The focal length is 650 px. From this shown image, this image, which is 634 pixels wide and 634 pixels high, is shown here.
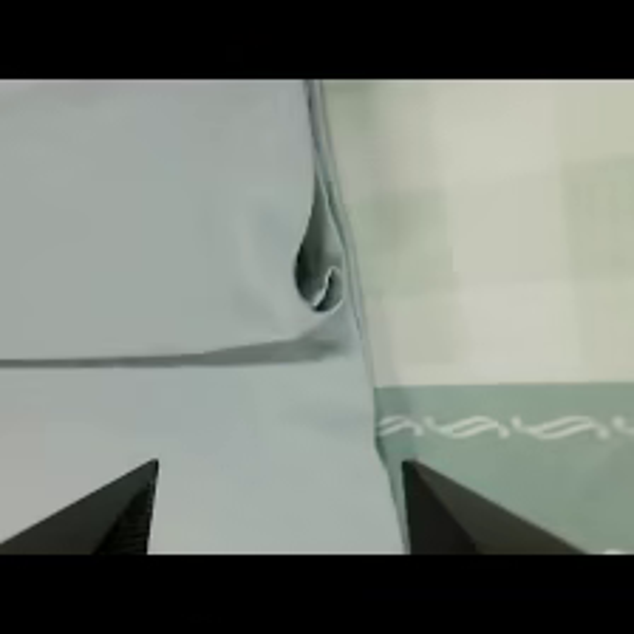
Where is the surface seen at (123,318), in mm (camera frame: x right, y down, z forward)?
(-82, -18, 350)

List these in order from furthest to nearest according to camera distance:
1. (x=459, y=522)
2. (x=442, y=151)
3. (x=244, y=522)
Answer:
(x=244, y=522)
(x=442, y=151)
(x=459, y=522)

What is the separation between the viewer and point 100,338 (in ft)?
1.19

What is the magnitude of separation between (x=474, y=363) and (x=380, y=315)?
0.04 m

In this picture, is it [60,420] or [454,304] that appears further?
[60,420]

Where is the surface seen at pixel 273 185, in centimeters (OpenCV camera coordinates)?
(-0.1, -7.2, 27.9)

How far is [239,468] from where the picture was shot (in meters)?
0.35

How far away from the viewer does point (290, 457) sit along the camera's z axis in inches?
13.14

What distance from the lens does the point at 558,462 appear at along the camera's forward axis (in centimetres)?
26.4

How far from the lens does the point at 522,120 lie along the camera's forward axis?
224 millimetres

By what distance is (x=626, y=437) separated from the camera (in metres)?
0.25

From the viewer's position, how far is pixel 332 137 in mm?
258

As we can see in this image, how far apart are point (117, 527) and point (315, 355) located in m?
0.16

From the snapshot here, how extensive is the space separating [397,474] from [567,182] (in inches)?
5.82

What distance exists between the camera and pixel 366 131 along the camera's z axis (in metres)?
0.25

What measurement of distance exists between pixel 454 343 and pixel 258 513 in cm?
15.7

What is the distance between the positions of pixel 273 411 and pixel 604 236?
16.8 centimetres

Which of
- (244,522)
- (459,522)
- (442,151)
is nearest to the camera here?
(459,522)

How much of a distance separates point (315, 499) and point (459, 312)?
132mm

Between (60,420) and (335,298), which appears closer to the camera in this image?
(335,298)

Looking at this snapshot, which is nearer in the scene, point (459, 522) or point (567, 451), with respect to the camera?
point (459, 522)

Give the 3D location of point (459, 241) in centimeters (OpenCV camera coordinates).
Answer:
(7.1, -4.3, 25.0)

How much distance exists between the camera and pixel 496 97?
0.23 meters
